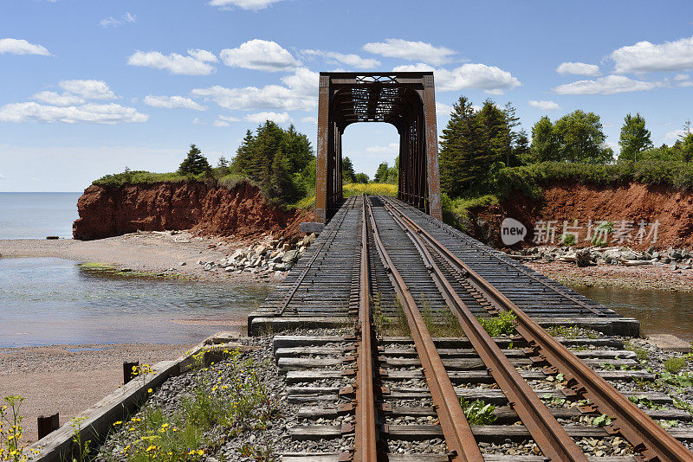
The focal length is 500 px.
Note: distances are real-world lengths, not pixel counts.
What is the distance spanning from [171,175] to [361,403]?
5224 cm

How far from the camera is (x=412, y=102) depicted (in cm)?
2816

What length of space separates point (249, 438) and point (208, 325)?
1425 cm

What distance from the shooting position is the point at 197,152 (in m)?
51.5

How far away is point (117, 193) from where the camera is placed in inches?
2066

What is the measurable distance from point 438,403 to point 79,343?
584 inches

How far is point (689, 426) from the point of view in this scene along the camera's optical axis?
14.0ft

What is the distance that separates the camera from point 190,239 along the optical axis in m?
45.2

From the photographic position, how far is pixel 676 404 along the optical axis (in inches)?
188

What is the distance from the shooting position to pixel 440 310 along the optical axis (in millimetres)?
7750

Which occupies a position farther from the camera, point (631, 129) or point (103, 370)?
point (631, 129)

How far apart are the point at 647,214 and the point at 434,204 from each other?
1839cm

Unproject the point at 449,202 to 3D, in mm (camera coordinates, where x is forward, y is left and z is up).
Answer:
(35719, -7397, 2029)

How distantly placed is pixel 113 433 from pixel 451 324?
434cm

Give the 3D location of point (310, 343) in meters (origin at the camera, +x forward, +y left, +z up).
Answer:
(6.39, 0.46, -1.46)

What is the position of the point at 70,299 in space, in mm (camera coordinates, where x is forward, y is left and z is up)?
(24328, 13541, -3380)

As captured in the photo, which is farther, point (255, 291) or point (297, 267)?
point (255, 291)

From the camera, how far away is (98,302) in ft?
76.6

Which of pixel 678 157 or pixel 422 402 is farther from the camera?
pixel 678 157

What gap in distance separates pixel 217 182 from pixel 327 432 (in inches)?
1807

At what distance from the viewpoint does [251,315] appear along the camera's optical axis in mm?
7555

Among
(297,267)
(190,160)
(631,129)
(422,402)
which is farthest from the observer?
(631,129)

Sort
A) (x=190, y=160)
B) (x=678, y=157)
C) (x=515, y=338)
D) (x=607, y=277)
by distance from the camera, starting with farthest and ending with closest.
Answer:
(x=190, y=160) → (x=678, y=157) → (x=607, y=277) → (x=515, y=338)
